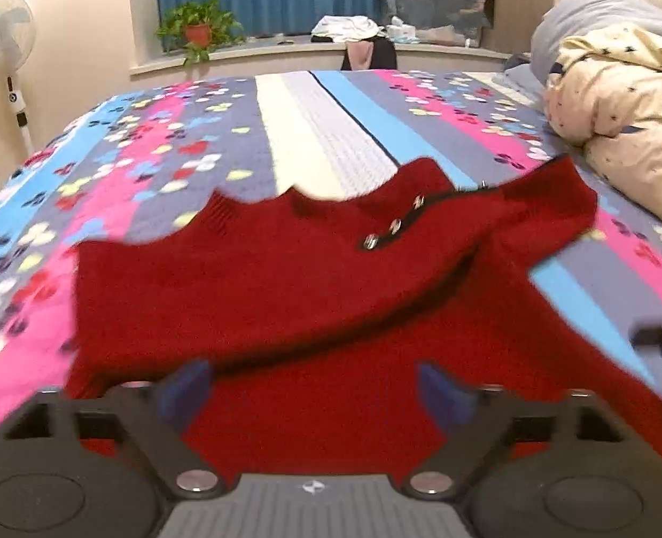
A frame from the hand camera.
[request] Is it pixel [290, 236] or pixel [149, 434] that's closer to the camera?
[reply] pixel [149, 434]
[request] Identify whichever of pixel [227, 52] and pixel [566, 360] lies farther from the camera.
[reply] pixel [227, 52]
[request] How far is it from pixel [219, 377] over to pixel [149, 434] (inches)?
[reply] 8.3in
